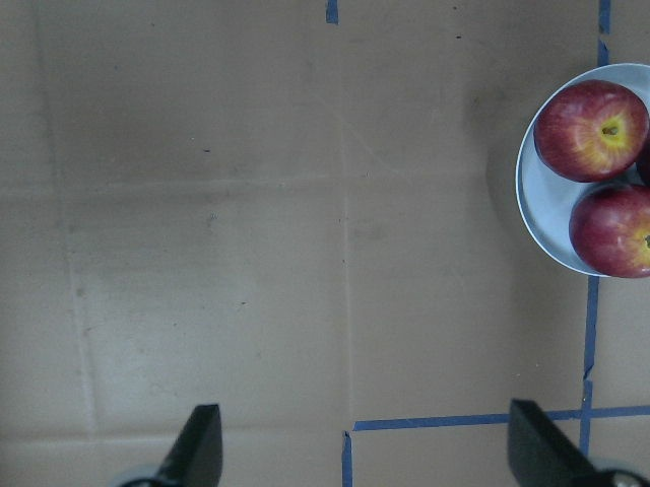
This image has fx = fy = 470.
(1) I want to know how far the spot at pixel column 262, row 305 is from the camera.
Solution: 437 millimetres from the camera.
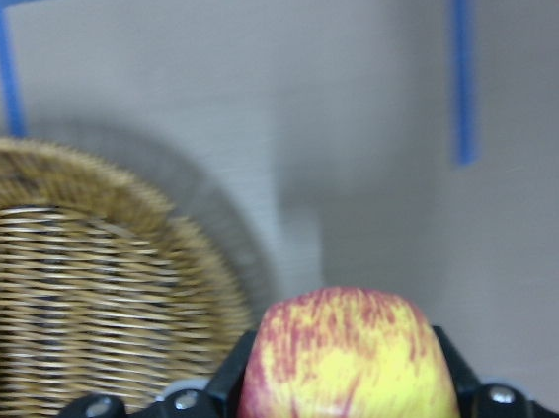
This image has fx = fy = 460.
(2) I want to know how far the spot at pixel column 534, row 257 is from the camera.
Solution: 244 millimetres from the camera.
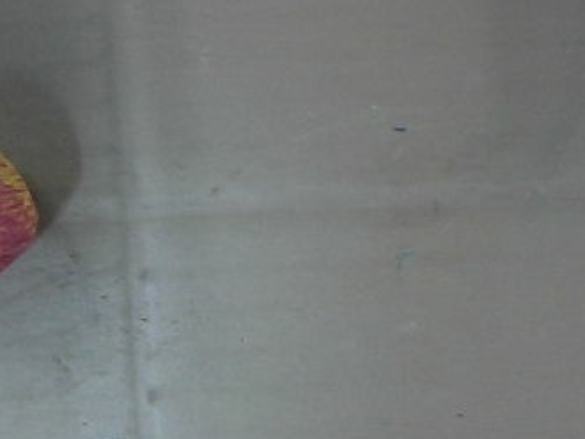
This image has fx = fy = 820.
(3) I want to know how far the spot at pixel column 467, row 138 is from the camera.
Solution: 383 millimetres from the camera.
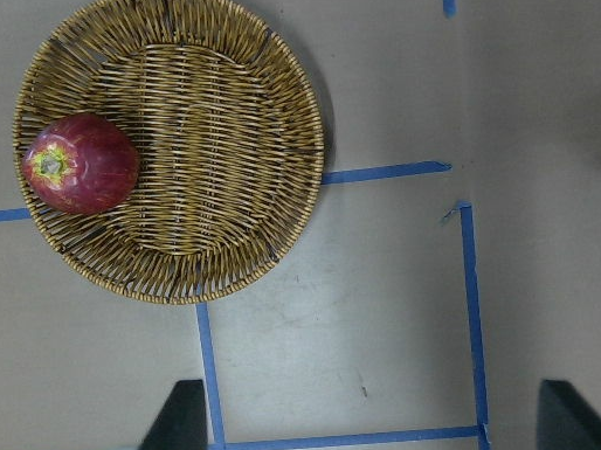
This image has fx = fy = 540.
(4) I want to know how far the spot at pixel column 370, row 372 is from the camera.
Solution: 486 millimetres from the camera.
